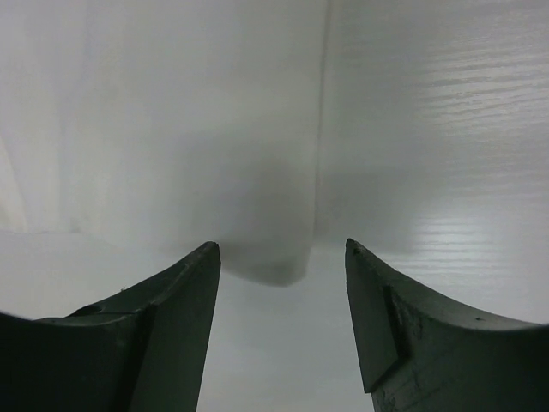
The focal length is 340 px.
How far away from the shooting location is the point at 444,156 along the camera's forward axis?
0.447 feet

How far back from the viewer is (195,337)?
107 millimetres

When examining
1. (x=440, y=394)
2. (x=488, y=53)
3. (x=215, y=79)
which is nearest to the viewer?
(x=440, y=394)

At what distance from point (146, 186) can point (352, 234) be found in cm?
11.2

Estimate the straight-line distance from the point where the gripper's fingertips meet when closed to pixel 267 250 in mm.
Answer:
28

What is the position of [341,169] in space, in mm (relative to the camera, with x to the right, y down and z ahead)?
(28, -17, 150)

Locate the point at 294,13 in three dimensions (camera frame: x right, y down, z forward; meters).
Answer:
(0.006, -0.076, 0.132)

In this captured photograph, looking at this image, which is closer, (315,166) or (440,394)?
(440,394)

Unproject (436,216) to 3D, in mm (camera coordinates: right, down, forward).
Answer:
(69, 4, 146)

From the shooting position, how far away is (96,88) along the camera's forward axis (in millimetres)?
167

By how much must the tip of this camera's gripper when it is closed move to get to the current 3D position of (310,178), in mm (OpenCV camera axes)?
(14, -32, 6)

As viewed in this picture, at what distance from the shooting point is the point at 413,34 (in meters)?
0.124

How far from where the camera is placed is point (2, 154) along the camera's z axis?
0.202 metres

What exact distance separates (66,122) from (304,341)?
0.588 feet

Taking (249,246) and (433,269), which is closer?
(433,269)

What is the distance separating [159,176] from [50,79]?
76 mm

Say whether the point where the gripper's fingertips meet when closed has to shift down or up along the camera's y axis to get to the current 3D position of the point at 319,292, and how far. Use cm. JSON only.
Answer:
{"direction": "down", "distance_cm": 2.6}

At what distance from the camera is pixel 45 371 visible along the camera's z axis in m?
0.046

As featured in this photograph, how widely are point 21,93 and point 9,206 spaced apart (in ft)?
0.262

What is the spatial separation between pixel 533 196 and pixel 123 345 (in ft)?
0.496

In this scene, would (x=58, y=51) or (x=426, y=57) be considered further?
(x=58, y=51)

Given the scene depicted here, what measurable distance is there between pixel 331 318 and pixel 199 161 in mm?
108

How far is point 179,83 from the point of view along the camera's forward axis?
0.155m

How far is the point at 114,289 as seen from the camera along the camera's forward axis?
0.220m

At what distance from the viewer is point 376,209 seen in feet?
0.499

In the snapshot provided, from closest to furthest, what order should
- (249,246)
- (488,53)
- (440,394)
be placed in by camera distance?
(440,394) < (488,53) < (249,246)

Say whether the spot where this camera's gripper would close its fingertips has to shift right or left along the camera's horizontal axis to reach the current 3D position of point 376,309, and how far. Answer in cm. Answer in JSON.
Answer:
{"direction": "right", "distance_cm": 2.7}
